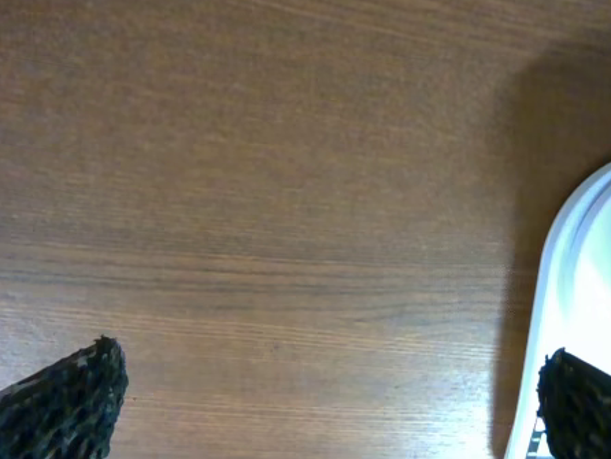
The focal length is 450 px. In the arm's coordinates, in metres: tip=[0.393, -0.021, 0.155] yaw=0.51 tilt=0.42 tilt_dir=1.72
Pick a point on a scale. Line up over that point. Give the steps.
Scale: pixel (584, 322)
Spot straight below the gripper: (294, 255)
Gap right in the picture ≈ 0.163 m
Gap up in the picture ≈ -0.035 m
Picture right, in the arm's axes = (cos(yaw), sin(yaw)) = (cos(0.51), sin(0.51)) = (0.873, 0.488)
Picture up, in the arm's axes = (-sin(yaw), cos(yaw)) = (-0.488, 0.873)
Move = gap right × picture right + gap up × picture up = 0.163 × (0.873, 0.488) + (-0.035) × (-0.488, 0.873) = (0.159, 0.049) m
Goal = tip + move = (0.393, -0.021) + (0.159, 0.049) = (0.552, 0.028) m
Distance to move = √(0.159² + 0.049²) = 0.166 m
Lined up already (within 0.02 m)? 0.166 ≥ 0.02, so no
